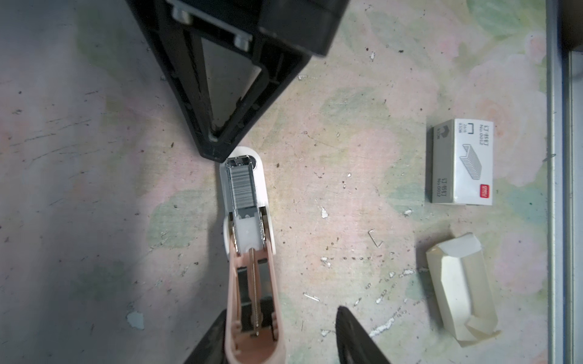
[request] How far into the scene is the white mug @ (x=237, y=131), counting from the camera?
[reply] Not in the image.
[request] Quick one: depth of pixel (x=56, y=146)?
[reply] 4.8 in.
[request] Can you see the white tray? Yes or no?
[reply] Yes.
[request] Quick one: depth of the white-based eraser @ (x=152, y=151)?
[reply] Not in this picture.
[request] Give a pixel on the white sleeve, and its distance along the optical axis in inches.
[reply] (x=460, y=163), 5.4 in
[request] At which pixel can you see any staples, and how far away, in inches?
[reply] (x=241, y=188), 4.8 in
